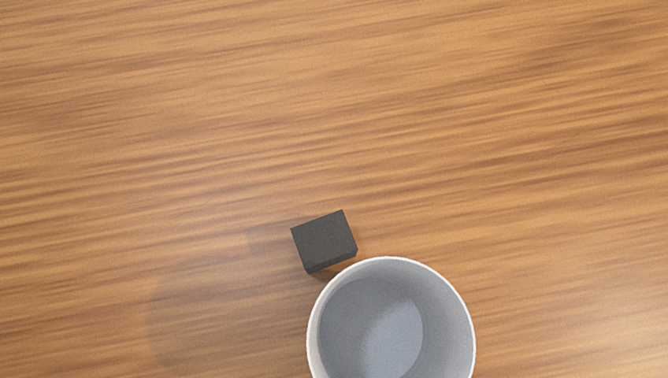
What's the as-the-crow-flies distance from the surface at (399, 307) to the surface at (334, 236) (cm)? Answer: 7
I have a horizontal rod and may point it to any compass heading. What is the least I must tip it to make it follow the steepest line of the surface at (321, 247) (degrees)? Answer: 0
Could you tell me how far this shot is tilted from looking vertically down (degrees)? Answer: 15
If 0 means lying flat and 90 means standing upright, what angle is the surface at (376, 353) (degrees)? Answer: 0
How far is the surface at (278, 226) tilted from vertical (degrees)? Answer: 90
